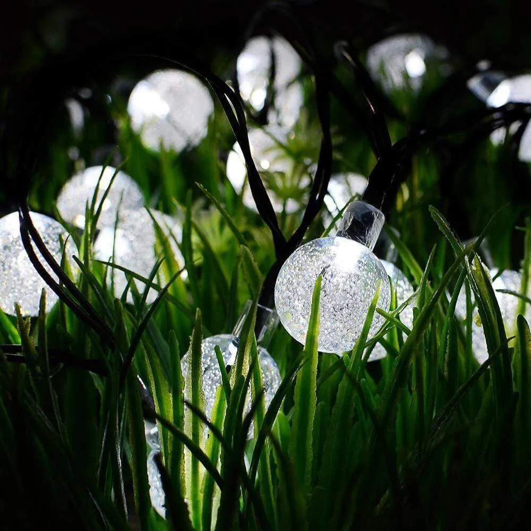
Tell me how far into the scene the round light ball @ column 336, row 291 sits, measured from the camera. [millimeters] 197 mm.
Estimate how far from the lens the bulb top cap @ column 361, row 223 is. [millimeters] 209 mm.
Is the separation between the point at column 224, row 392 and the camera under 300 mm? Yes.
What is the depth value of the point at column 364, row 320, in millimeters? 201 mm.
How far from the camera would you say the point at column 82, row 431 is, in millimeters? 215 mm.
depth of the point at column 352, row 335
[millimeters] 201 mm.
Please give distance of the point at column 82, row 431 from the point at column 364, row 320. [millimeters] 67 mm.
